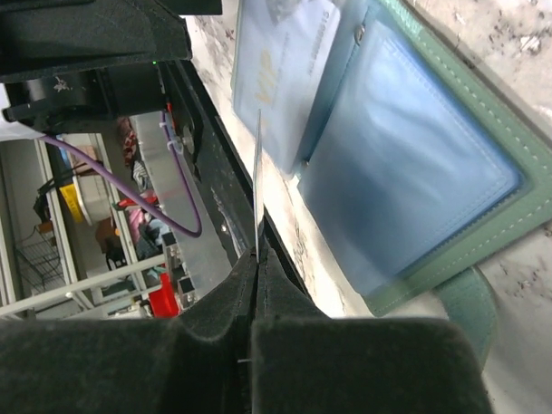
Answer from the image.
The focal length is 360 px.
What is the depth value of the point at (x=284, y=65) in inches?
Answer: Approx. 5.8 inches
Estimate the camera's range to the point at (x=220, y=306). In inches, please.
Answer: Approx. 3.3 inches
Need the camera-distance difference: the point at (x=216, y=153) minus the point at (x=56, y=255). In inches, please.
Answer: Approx. -70.7 inches
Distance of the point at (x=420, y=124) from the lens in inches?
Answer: Approx. 4.1 inches
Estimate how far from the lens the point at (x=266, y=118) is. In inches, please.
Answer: Approx. 7.0 inches
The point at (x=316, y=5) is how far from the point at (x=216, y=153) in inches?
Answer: Approx. 9.0 inches
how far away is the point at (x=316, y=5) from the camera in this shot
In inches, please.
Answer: Approx. 4.7 inches
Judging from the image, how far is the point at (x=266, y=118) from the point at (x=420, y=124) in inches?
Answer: Approx. 3.5 inches
